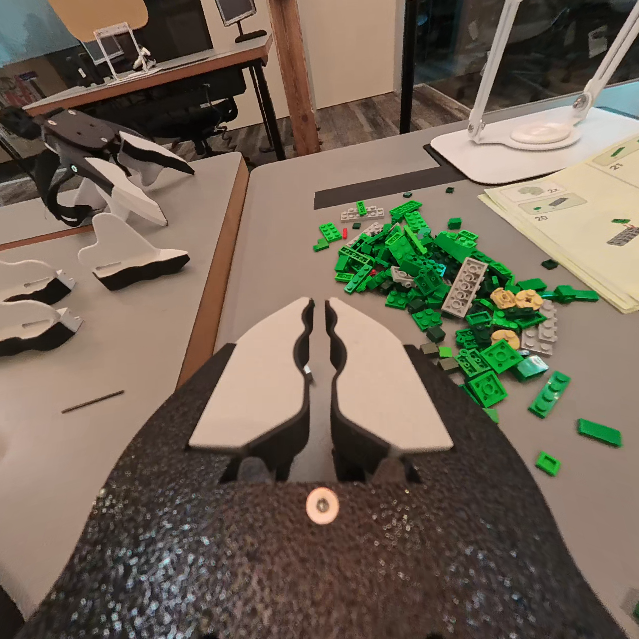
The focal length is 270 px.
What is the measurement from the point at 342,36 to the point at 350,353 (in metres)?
3.910

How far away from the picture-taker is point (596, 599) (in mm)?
43

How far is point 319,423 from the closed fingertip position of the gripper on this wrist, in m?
0.078

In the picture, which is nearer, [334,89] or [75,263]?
[75,263]

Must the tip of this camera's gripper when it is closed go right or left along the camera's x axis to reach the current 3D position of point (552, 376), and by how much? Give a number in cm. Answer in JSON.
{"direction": "right", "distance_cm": 13.7}

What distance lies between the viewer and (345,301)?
0.230m

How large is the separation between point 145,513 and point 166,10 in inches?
107.52

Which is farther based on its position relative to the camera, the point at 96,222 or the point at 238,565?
the point at 96,222

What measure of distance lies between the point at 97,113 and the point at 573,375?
200.1 cm

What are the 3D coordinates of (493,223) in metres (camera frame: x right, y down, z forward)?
(0.169, -0.093, 0.260)

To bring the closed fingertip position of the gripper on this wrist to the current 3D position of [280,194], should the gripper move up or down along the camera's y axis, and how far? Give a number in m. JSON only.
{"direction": "up", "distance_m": 0.168}

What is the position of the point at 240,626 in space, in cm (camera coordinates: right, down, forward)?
(-1.1, 4.2, 3.7)

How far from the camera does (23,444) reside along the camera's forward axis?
160mm

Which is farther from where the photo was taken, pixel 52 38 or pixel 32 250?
pixel 52 38

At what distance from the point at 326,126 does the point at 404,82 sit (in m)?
1.790

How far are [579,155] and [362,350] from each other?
40.0 cm

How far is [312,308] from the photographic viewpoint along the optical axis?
0.122 m

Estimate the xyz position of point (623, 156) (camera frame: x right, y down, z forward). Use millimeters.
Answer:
(298, -159, 262)

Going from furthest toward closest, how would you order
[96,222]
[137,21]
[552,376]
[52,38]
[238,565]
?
[52,38]
[137,21]
[96,222]
[552,376]
[238,565]

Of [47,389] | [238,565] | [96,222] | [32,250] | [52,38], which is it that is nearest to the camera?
[238,565]

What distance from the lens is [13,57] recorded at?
270.8cm

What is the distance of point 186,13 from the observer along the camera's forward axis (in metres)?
1.693

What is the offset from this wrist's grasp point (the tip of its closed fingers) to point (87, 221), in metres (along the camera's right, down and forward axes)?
(-0.311, -0.123, 0.216)

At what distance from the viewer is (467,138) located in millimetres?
380

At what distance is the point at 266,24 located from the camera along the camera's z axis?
8.473 feet

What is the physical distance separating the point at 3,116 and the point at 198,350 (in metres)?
0.337

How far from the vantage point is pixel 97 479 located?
13.9cm
